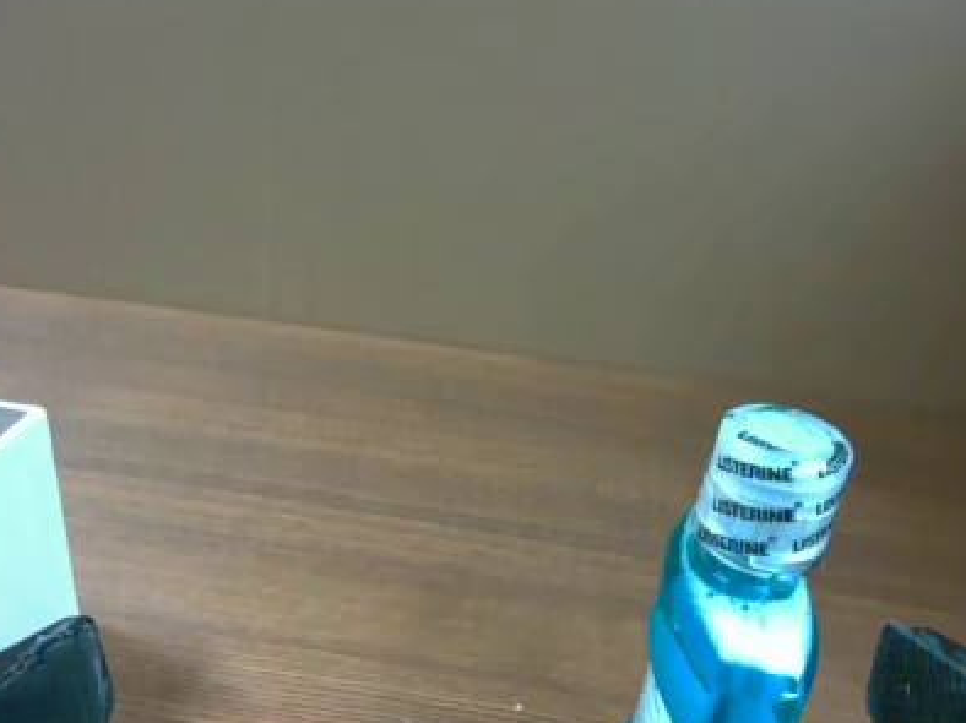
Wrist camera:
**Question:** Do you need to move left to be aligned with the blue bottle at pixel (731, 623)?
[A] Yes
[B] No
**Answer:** B

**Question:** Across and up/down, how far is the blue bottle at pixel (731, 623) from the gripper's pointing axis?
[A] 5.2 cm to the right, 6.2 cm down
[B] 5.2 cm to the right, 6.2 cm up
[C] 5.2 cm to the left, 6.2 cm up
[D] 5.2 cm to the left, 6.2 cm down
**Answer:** A

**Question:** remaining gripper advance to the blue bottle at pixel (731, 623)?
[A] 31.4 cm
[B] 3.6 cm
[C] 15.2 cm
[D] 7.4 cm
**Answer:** D

